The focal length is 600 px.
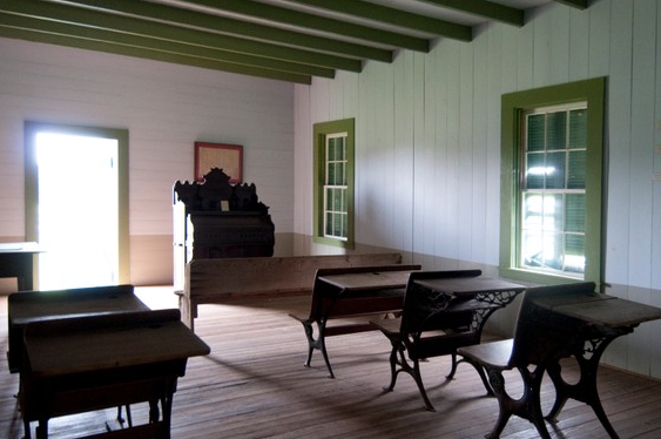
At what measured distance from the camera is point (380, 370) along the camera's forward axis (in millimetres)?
4656

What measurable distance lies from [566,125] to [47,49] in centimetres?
632

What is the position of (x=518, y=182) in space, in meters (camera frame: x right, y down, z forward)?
(1.74, -0.34, 5.58)

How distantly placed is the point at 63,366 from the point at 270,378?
2500 mm

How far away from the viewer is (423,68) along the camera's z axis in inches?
267

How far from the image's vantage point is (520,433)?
3379 mm

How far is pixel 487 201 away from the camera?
5.84 meters

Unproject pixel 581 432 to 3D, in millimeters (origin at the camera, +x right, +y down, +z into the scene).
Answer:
(1446, 1226, 3408)

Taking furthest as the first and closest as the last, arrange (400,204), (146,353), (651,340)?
(400,204) > (651,340) > (146,353)

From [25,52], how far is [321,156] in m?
4.02

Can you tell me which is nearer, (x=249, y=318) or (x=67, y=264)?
(x=249, y=318)

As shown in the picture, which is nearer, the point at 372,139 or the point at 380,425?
the point at 380,425

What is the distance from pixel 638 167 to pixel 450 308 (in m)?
1.91

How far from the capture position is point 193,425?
350cm

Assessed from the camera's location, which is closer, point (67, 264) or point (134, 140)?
point (134, 140)

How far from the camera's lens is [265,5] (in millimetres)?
5820

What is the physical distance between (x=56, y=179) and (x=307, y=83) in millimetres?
5205

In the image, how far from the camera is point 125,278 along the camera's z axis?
8467 millimetres

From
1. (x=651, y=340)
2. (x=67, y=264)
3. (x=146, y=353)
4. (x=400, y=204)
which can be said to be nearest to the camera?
(x=146, y=353)

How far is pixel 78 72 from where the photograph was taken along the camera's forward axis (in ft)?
26.3

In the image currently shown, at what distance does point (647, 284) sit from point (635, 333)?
0.40 metres

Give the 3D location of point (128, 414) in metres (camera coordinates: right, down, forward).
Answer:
(-1.09, 1.06, 3.25)

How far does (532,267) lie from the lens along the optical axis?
5.50 meters
